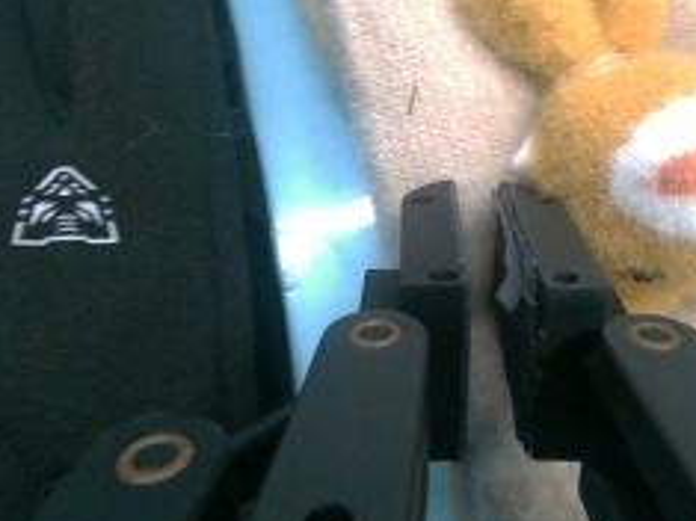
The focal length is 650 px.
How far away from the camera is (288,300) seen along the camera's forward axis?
5.50 inches

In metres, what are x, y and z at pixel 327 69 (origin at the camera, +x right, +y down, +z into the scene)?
(-0.004, -0.042, 0.143)

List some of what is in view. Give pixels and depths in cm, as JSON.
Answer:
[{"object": "beige cloth", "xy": [395, 122], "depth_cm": 11.9}, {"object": "orange plush rabbit", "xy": [679, 167], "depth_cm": 8.7}, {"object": "black glove", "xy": [16, 226], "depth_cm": 10.8}]

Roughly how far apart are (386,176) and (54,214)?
0.181 feet

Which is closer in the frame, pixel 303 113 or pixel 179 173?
pixel 179 173

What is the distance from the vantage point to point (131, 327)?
0.110m

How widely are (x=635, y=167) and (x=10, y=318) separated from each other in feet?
0.318

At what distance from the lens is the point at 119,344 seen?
109mm

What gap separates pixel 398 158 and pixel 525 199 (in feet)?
0.089

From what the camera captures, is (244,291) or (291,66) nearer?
(244,291)

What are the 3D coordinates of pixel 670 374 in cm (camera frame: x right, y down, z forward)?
(3.4, 1.2, 6.4)

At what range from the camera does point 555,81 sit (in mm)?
109

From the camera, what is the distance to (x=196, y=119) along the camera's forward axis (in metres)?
0.120

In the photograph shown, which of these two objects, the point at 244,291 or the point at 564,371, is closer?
the point at 564,371

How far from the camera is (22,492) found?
0.336ft

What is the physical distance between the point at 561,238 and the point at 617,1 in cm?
4.7

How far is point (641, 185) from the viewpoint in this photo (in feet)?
0.295

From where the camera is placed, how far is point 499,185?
0.114 meters
